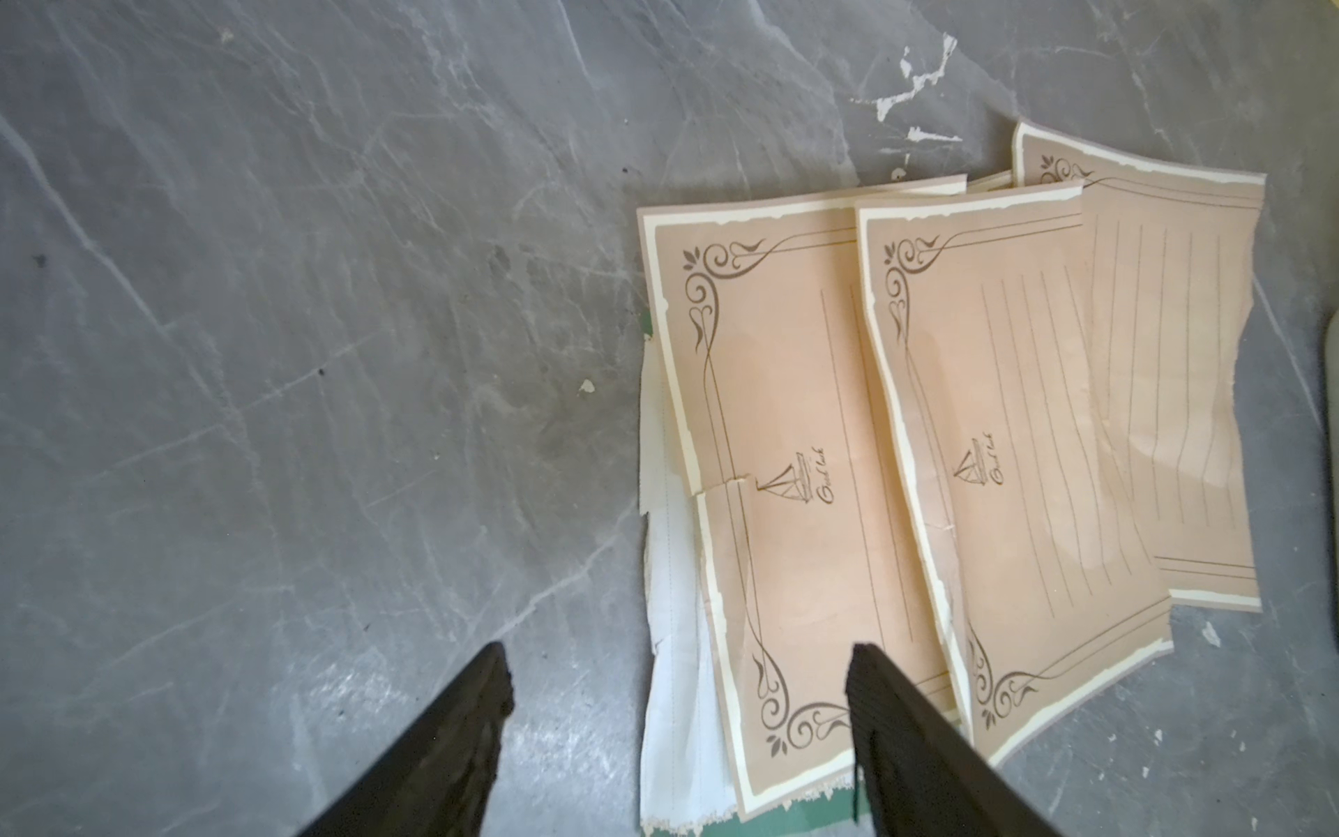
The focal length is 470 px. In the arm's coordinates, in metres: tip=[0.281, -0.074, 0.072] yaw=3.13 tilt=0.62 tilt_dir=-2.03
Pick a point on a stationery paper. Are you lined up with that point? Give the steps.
Stationery paper: at (811, 568)
Where the gripper would land if it went straight down: (618, 584)
Error right in the picture ~ 0.065 m
Error up in the picture ~ 0.003 m
Picture right, in the arm's axes = (cos(yaw), sin(yaw)) = (cos(3.13), sin(3.13)) = (-1.000, 0.012)
Picture up, in the arm's axes = (-sin(yaw), cos(yaw)) = (-0.012, -1.000)
Move = error right * picture right + error up * picture up = 0.065 * (-1.000, 0.012) + 0.003 * (-0.012, -1.000) = (-0.065, -0.002) m
Goal = tip + move = (0.281, -0.074) + (-0.065, -0.002) = (0.216, -0.076) m
Length of the move = sqrt((-0.065)**2 + (-0.002)**2) = 0.065 m
Lined up (within 0.02 m)? 0.065 >= 0.02, so no
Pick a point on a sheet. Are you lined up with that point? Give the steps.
Sheet: at (1048, 591)
Where the gripper would land if it went straight down: (618, 584)
Error right in the picture ~ 0.164 m
Error up in the picture ~ -0.010 m
Picture right, in the arm's axes = (cos(yaw), sin(yaw)) = (cos(3.13), sin(3.13)) = (-1.000, 0.012)
Picture up, in the arm's axes = (-sin(yaw), cos(yaw)) = (-0.012, -1.000)
Move = error right * picture right + error up * picture up = 0.164 * (-1.000, 0.012) + (-0.010) * (-0.012, -1.000) = (-0.164, 0.012) m
Goal = tip + move = (0.281, -0.074) + (-0.164, 0.012) = (0.117, -0.062) m
Length of the move = sqrt((-0.164)**2 + 0.012**2) = 0.164 m
Lined up (within 0.02 m)? 0.164 >= 0.02, so no
